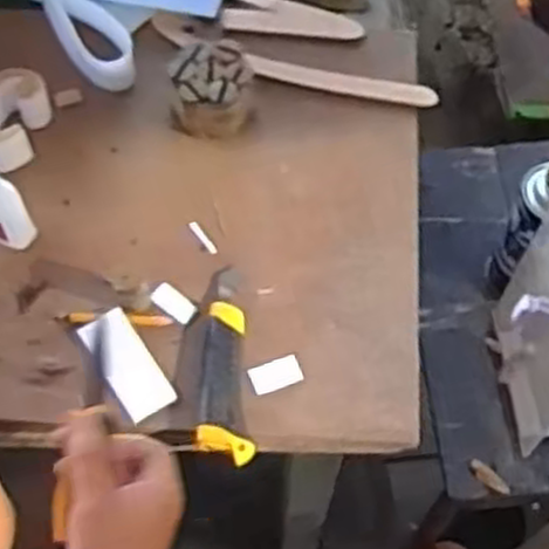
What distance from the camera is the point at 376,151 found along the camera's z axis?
82.5cm

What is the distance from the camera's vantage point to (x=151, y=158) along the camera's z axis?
82.7 cm

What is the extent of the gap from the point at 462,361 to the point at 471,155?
251 millimetres

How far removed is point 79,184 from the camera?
808 millimetres

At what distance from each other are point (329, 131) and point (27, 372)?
1.124ft

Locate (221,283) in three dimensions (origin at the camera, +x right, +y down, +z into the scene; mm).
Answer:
(-44, 8, 763)

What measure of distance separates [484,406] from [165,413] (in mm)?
358

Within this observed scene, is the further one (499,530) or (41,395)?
(499,530)

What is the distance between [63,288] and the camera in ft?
2.506

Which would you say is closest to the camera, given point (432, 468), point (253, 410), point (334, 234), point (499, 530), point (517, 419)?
point (253, 410)

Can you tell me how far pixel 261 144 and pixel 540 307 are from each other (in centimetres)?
28.3

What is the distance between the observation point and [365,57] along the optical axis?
0.879 m

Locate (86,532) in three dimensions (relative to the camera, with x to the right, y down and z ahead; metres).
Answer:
(-0.111, 0.151, 0.529)

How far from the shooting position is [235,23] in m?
0.888

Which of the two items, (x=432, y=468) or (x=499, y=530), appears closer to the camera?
(x=499, y=530)

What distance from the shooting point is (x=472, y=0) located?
1.815 metres

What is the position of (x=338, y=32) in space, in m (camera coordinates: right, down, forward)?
(0.061, -0.229, 0.892)

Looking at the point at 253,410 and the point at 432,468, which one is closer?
the point at 253,410

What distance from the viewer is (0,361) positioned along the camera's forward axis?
73.9 centimetres

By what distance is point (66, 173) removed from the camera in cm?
81.1

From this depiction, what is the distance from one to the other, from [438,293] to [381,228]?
21.7cm

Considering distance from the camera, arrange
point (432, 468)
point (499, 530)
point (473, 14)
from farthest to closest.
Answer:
1. point (473, 14)
2. point (432, 468)
3. point (499, 530)

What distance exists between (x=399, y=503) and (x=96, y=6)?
0.928m
